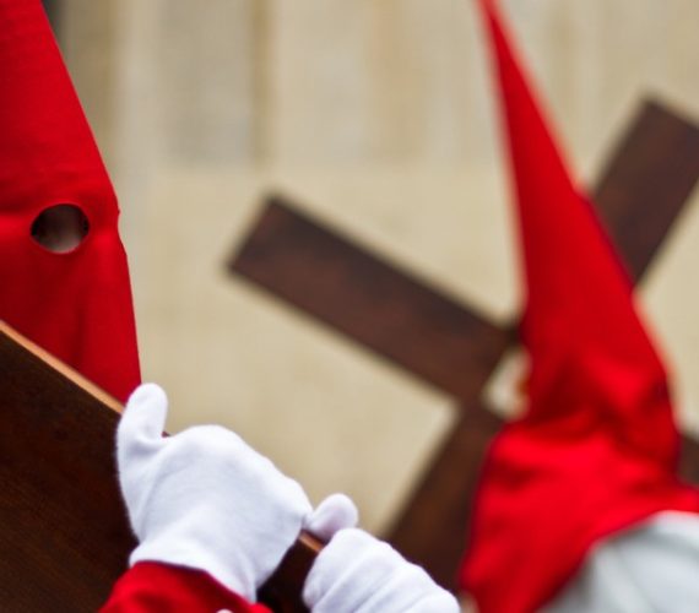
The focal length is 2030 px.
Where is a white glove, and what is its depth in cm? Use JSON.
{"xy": [205, 497], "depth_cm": 112.0}
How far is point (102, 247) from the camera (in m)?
1.195
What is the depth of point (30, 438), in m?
1.127
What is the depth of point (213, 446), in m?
1.121
